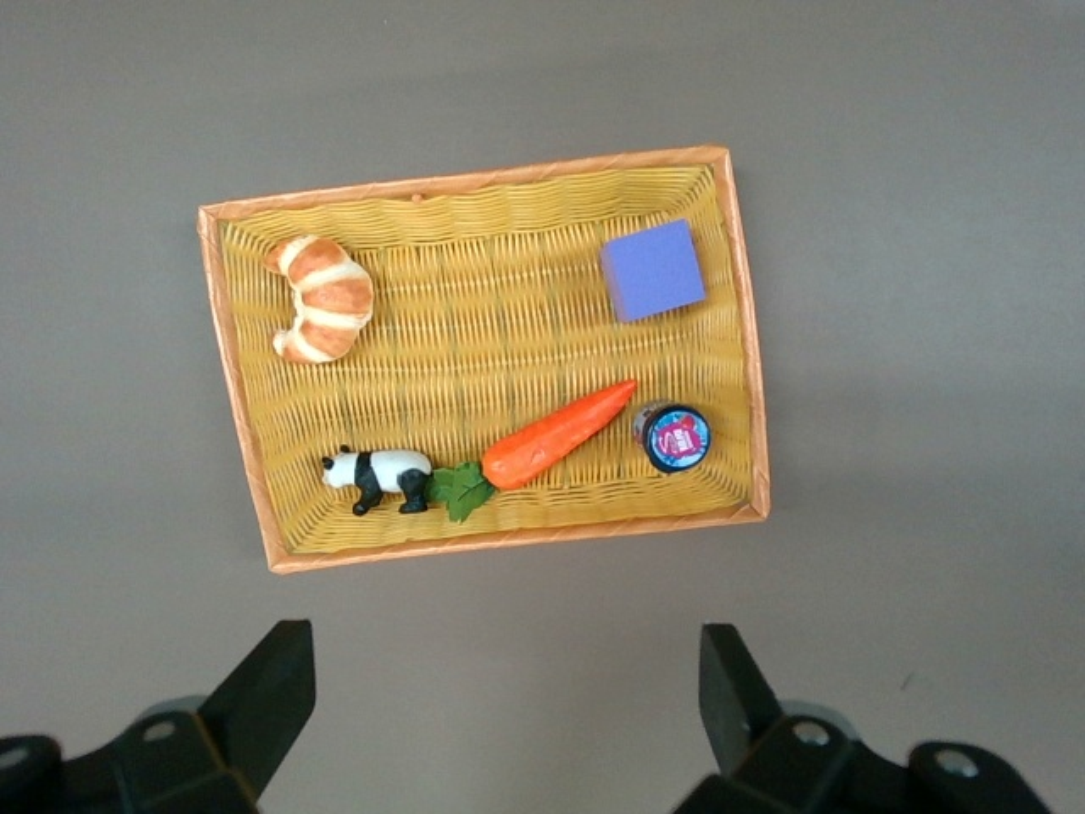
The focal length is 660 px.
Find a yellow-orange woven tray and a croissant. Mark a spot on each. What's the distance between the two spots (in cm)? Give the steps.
Yellow-orange woven tray: at (495, 329), depth ≈ 54.7 cm
Croissant: at (333, 287), depth ≈ 49.6 cm
Gap across the image ≈ 12.2 cm
Depth gap = 54.7 - 49.6 = 5.1 cm
Distance = √(gap across the image² + depth gap²) = √(12.2² + 5.1²) = 13.2 cm
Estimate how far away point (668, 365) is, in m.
0.55
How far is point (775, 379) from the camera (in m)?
0.55
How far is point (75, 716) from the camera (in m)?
0.58
